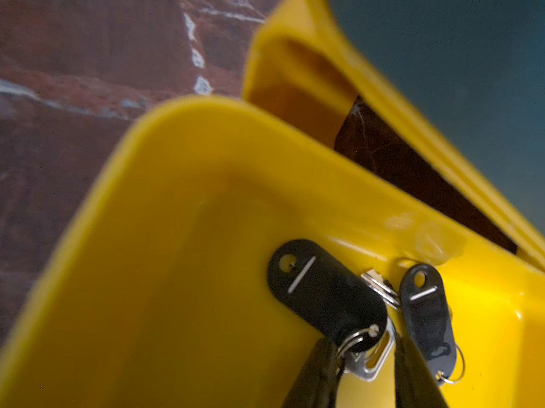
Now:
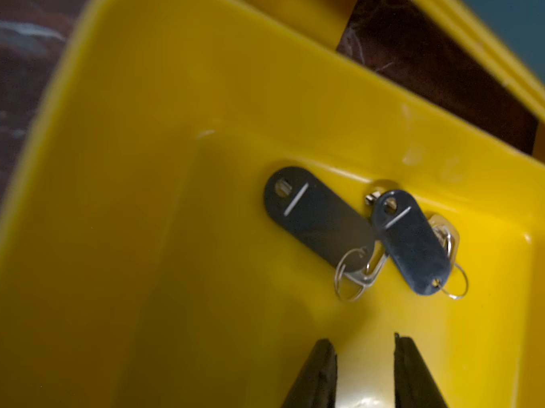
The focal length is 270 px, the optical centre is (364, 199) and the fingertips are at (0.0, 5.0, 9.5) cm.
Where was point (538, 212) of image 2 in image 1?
[530, 293]
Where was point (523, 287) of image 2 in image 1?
[514, 366]
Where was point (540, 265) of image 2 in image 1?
[530, 344]
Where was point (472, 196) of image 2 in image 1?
[468, 273]
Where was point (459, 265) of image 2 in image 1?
[458, 347]
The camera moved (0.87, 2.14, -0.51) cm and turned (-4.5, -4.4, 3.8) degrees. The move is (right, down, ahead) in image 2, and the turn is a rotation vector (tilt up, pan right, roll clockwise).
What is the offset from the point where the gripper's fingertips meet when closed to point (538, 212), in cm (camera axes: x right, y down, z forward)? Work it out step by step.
Same point in image 1: (530, 293)
Lens distortion: small, but non-square pixels can throw off triangulation
Depth by eye ≈ 12.6 cm
Right of the camera = (x - centre x) · depth / focal length = (538 - 364) · 12.6 / 270 = 8.1 cm
Down from the camera = (y - centre y) · depth / focal length = (212 - 199) · 12.6 / 270 = 0.6 cm
From the fingertips = (right, down, depth) - fingertips = (8.1, 0.6, 12.6) - (0.0, 5.0, 9.5) = (8.1, -4.4, 3.1) cm
Is that point where the fingertips would close? no
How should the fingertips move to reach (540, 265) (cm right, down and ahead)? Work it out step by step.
Same point in image 1: (530, 344)
Lens distortion: small, but non-square pixels can throw off triangulation
Depth by eye ≈ 15.3 cm
Right of the camera ≈ 10.0 cm
Down from the camera ≈ 3.5 cm
From the fingertips = (right, down, depth) - fingertips = (10.0, 3.5, 15.3) - (0.0, 5.0, 9.5) = (10.0, -1.5, 5.8) cm
Is that point where the fingertips would close? no
